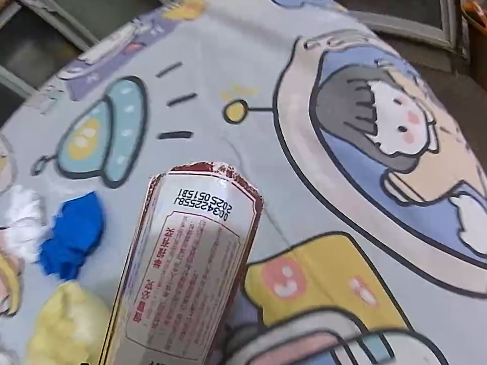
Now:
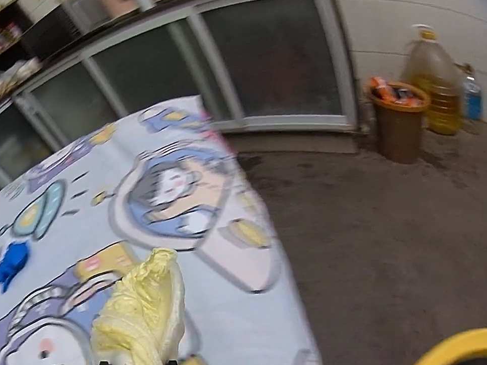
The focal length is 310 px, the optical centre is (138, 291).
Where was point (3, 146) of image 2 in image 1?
[17, 54]
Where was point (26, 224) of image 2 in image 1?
[83, 154]
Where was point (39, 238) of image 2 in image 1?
[119, 182]
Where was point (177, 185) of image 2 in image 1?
[411, 120]
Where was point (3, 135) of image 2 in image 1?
[15, 43]
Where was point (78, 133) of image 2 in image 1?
[108, 26]
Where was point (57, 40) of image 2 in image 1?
out of view
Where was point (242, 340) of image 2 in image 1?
out of view
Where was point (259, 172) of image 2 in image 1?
hidden
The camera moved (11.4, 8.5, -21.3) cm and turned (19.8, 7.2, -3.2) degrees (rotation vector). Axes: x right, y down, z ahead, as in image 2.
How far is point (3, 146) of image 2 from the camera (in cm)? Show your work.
Same point in image 1: (17, 54)
Lens distortion: too large to triangulate
Depth by eye ≈ 164.0 cm
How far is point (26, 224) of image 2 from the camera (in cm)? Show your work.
Same point in image 1: (83, 154)
Lens distortion: too large to triangulate
Depth by eye ≈ 53.9 cm
